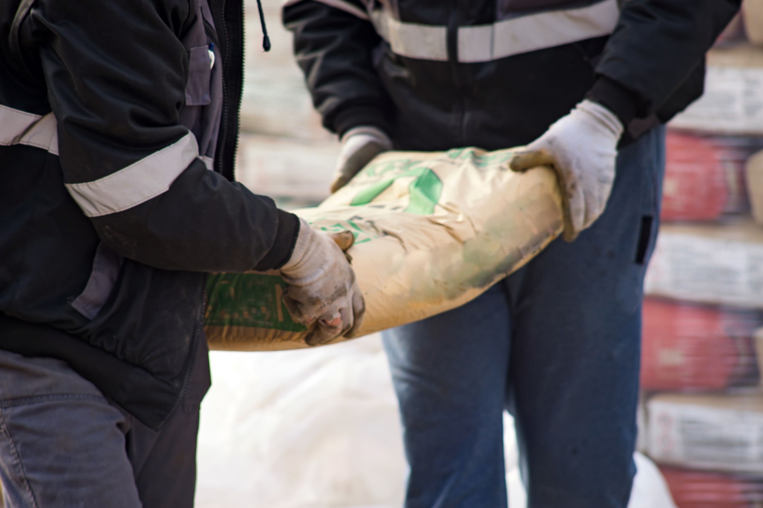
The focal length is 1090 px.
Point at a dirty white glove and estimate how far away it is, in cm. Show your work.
Pixel: (578, 160)
Edges: (572, 240), (582, 101)
Apparent span = √((582 − 572)² + (240 − 101)²) = 139 px
Actual span ≈ 20.1 cm
Depth = focal length × actual span ÷ apparent span = 1090 × 20.1 ÷ 139 = 157.6 cm
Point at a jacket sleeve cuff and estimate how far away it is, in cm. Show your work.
Pixel: (281, 242)
Edges: (269, 269), (293, 214)
Apparent span = √((293 − 269)² + (269 − 214)²) = 60 px
Actual span ≈ 7.2 cm
Depth = focal length × actual span ÷ apparent span = 1090 × 7.2 ÷ 60 = 130.8 cm
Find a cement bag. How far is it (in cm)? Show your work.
Pixel: (406, 242)
Edges: (208, 324), (555, 181)
Apparent span = √((555 − 208)² + (324 − 181)²) = 375 px
Actual span ≈ 52.7 cm
Depth = focal length × actual span ÷ apparent span = 1090 × 52.7 ÷ 375 = 153.2 cm
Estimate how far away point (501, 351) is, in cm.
173.6
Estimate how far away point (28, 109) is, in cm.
121.3
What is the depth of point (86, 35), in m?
1.18
